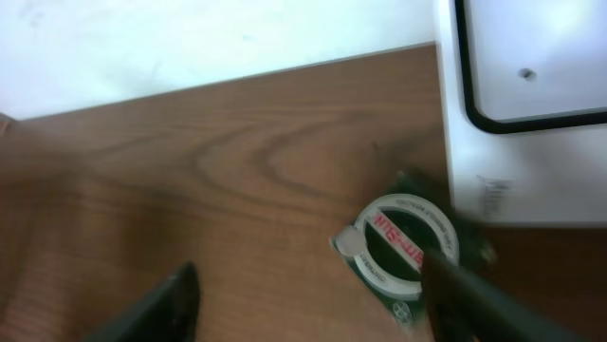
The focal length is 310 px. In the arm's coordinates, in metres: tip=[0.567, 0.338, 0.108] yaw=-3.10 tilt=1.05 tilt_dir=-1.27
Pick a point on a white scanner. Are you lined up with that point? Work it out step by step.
White scanner: at (526, 95)
Going straight down, the gripper lands at: (377, 321)
Error right in the image ≈ 0.090 m
Error up in the image ≈ 0.075 m
Image right, in the arm's axes = (cos(yaw), sin(yaw)) = (cos(-3.10), sin(-3.10)) = (-0.999, -0.042)
Image up, in the arm's axes = (-sin(yaw), cos(yaw)) = (0.042, -0.999)
Move = error right × image right + error up × image up = 0.090 × (-0.999, -0.042) + 0.075 × (0.042, -0.999) = (-0.087, -0.079) m
New position = tip + move = (0.567, 0.338) + (-0.087, -0.079) = (0.480, 0.259) m
Distance to move = √((-0.087)² + (-0.079)²) = 0.118 m
Lined up (within 0.02 m)? 0.118 ≥ 0.02, so no
